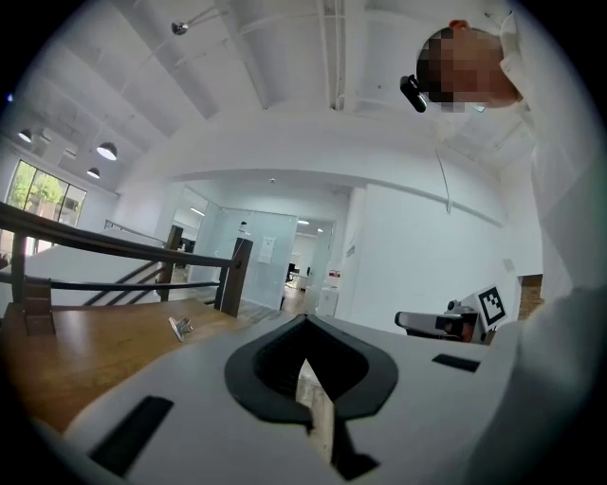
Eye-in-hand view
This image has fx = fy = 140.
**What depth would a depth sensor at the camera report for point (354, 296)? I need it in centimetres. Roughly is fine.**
That's 131 cm.

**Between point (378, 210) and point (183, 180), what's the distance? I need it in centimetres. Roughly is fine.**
roughly 329 cm

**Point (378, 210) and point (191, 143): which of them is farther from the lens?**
Point (191, 143), I'd say.

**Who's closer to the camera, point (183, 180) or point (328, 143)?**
That would be point (328, 143).

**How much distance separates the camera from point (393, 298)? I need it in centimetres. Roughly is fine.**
Around 124 cm.

